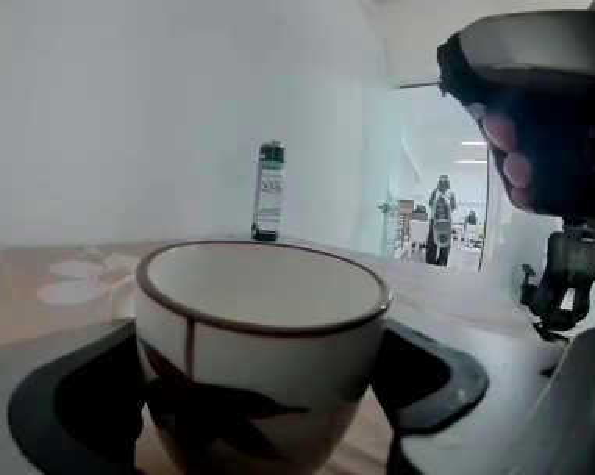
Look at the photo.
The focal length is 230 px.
<question>Looking at this photo, what's the depth of the cup near (260, 386) (inches)?</question>
<answer>2.7 inches</answer>
<question>How far does the spot at pixel (119, 167) sit from the slim bottle near (267, 192) (inches)?</question>
<answer>13.7 inches</answer>
<question>What is the depth value of the spot at pixel (308, 216) (inches)?</question>
<answer>38.0 inches</answer>
<question>What's the z-distance of the slim bottle near (267, 192) from the camera (inches)?</question>
<answer>23.1 inches</answer>
<question>From the camera, how far is the spot at pixel (342, 346) (inches)?</question>
<answer>3.0 inches</answer>
<question>Checking: how far is the spot at pixel (377, 49) from the cup near (260, 386) (inches)?</question>
<answer>87.7 inches</answer>
<question>Let me know the depth of the spot at pixel (294, 139). I need it in inches.</question>
<answer>31.3 inches</answer>
<question>Tell me which of the spot at pixel (377, 49) and the spot at pixel (119, 167) is more distant from the lens.</question>
<answer>the spot at pixel (377, 49)</answer>
